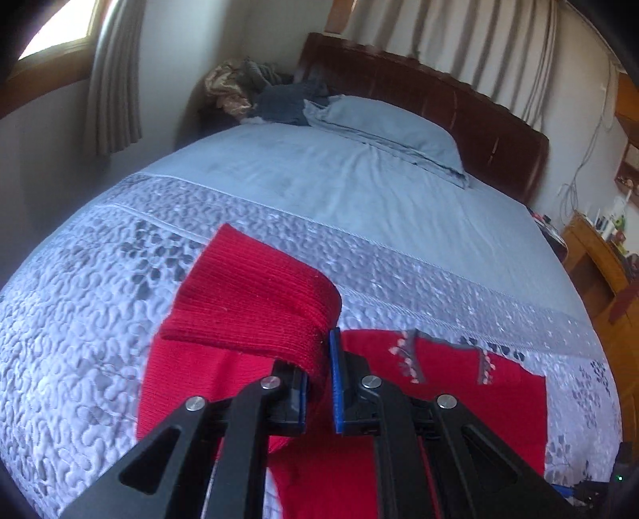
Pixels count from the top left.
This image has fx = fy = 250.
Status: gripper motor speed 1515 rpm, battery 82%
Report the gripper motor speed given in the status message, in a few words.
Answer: 1515 rpm
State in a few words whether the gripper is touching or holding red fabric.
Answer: Yes, it is.
depth of the plain blue sheet at (359, 188)
Give it in inches.
Answer: Somewhere near 26.3 inches.
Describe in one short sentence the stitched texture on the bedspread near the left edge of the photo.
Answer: It has a raised, quilted texture of small rounded, pebble-like shapes.
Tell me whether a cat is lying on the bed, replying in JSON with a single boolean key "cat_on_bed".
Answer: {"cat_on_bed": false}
